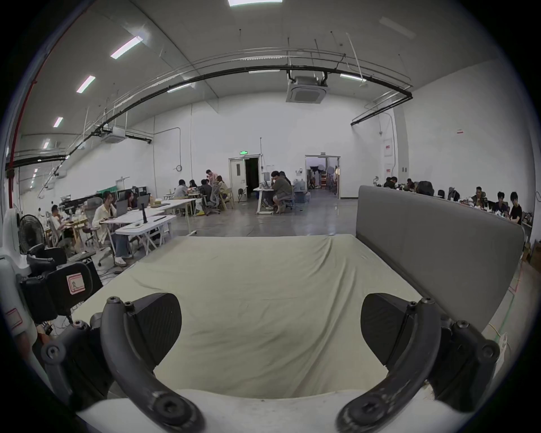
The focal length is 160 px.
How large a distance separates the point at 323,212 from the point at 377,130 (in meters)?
5.864

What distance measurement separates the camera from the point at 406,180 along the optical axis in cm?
557.0

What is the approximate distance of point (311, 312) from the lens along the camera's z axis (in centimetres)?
62.8

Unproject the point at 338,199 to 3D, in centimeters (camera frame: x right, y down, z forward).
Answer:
(329.1, -82.0, 724.3)

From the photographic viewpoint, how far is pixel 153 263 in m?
1.029

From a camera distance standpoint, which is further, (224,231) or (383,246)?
(224,231)

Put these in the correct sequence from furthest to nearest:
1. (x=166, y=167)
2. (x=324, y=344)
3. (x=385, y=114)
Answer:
(x=166, y=167) > (x=385, y=114) > (x=324, y=344)

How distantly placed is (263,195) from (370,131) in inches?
262.41

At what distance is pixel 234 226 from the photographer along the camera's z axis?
3.753 meters

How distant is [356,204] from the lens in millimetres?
6068

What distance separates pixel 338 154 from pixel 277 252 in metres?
7.129

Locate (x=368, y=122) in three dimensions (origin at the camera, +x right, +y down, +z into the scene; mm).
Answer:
(5005, -4786, 6248)

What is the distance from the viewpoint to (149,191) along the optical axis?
749.0 cm

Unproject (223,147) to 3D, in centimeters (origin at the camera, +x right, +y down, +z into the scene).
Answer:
(-218.3, -323.1, 688.2)

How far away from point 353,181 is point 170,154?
9.440 m

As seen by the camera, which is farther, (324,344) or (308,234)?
(308,234)

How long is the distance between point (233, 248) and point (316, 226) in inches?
104.66

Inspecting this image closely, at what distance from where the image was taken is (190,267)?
103.0 centimetres

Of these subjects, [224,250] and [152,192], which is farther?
[152,192]

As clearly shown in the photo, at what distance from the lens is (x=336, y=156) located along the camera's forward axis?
680.1cm

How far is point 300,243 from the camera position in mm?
1411

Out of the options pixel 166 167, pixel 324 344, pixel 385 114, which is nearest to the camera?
pixel 324 344

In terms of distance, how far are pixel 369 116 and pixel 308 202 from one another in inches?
177.14
